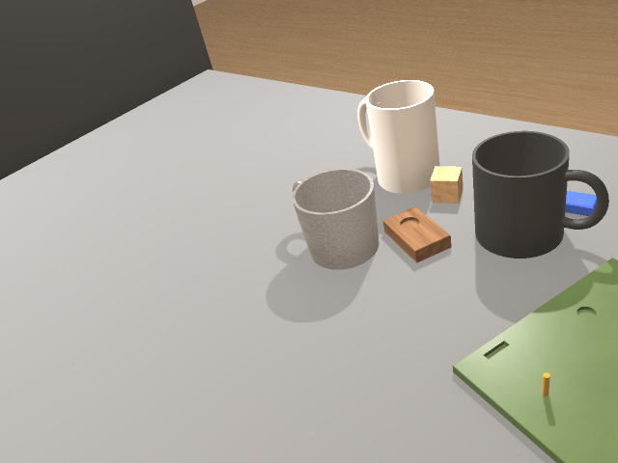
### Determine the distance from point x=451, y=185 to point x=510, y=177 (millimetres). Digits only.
130

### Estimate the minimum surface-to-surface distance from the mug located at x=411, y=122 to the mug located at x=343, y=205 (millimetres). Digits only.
68

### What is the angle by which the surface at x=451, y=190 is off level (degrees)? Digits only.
90

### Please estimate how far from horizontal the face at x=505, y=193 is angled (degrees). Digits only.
90

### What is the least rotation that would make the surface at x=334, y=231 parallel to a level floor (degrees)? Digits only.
87

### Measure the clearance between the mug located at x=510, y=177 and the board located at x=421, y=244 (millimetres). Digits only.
27

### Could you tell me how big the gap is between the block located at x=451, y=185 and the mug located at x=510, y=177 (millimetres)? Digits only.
38

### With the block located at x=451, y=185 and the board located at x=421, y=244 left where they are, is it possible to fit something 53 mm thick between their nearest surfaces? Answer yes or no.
No

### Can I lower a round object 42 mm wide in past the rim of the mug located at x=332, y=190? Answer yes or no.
Yes

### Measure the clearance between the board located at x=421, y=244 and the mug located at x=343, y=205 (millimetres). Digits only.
9

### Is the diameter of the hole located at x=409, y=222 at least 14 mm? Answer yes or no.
Yes

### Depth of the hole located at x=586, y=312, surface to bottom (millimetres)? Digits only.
3

